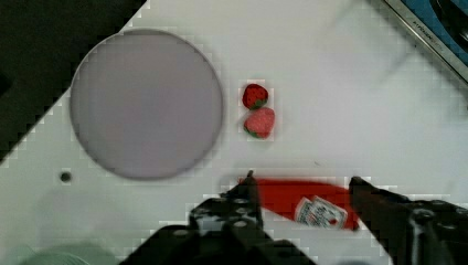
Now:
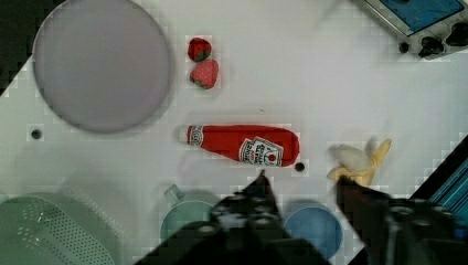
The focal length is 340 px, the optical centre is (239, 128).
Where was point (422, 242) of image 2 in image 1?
on the gripper
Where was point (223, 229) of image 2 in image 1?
on the gripper
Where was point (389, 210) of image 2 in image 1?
on the gripper
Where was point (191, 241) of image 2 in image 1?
on the gripper
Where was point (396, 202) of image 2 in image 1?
on the gripper
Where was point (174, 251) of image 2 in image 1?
on the gripper
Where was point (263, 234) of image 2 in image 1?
on the gripper
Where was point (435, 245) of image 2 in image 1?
on the gripper
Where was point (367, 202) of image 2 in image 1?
on the gripper
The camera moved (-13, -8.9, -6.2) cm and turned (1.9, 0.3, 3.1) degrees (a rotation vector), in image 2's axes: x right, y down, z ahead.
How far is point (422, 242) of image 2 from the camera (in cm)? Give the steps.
Match in image 1: it moves with the camera, so can't triangulate
Depth by eye: about 9.6 cm
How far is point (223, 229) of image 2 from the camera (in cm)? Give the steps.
Match in image 1: it moves with the camera, so can't triangulate
Depth by eye: about 10.6 cm
